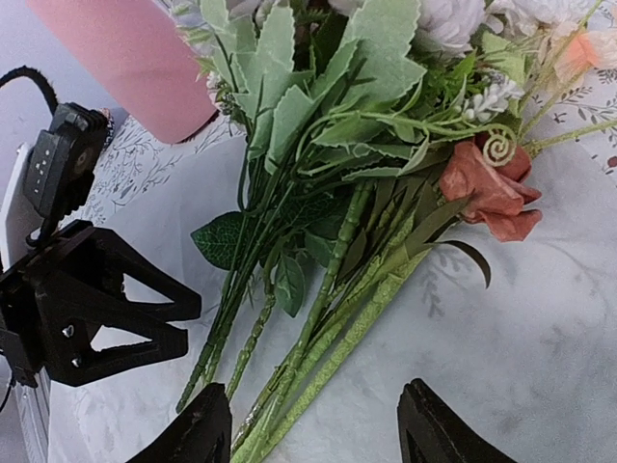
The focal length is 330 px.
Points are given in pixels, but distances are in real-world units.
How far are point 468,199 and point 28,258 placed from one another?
213 millimetres

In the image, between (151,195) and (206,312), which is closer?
(206,312)

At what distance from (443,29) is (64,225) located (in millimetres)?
547

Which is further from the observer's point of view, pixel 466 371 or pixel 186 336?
pixel 186 336

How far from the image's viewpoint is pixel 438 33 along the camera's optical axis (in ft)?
0.30

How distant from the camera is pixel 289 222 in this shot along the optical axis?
0.18m

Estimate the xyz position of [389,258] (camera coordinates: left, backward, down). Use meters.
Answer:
(-0.036, -0.145, 0.013)

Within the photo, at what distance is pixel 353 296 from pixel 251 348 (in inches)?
2.59

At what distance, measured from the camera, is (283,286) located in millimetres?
176

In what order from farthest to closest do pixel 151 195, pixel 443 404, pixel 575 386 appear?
pixel 151 195
pixel 575 386
pixel 443 404

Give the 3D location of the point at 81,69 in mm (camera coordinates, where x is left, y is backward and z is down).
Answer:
(510, -550, -357)

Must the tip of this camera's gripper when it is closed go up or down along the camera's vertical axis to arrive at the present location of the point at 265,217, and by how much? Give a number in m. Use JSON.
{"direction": "up", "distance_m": 0.058}

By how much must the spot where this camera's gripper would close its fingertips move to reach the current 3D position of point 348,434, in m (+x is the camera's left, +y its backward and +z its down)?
(-0.017, -0.044, 0.047)

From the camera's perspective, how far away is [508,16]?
16.7cm

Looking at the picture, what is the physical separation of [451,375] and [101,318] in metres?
0.17

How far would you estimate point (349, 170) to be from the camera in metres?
0.14

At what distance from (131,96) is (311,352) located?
0.33 m

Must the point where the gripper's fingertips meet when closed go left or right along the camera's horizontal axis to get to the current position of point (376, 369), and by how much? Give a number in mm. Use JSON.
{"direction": "right", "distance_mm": 31}

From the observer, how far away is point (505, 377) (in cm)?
11.7

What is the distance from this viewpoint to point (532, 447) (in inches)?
3.74

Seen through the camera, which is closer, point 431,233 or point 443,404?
point 443,404

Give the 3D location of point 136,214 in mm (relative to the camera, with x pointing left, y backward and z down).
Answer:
(205, -351, -18)

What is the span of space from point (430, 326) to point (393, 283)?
0.093 feet

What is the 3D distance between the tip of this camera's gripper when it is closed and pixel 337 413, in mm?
66

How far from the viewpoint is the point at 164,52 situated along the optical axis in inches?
11.35

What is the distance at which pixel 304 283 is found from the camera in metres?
0.18

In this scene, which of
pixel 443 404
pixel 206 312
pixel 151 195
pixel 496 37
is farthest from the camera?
pixel 151 195
